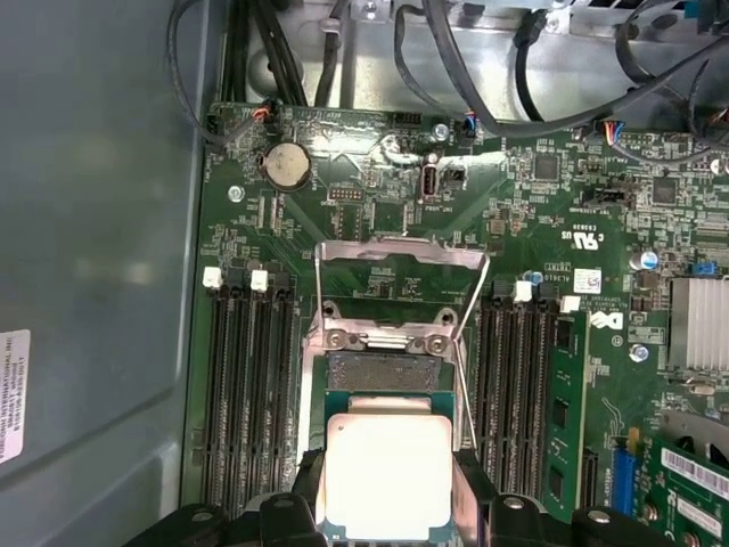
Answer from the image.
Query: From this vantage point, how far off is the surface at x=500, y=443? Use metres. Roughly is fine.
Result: The camera is 0.21 m from the surface at x=500, y=443.
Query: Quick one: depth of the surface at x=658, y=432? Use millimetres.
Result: I'd say 191 mm.
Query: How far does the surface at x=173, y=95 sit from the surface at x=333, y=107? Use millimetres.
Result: Looks like 71 mm.
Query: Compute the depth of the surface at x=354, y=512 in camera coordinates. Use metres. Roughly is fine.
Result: It's about 0.15 m away.
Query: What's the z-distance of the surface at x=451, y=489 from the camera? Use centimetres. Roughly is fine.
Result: I'd estimate 15 cm.
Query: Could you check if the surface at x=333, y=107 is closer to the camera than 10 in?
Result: Yes.
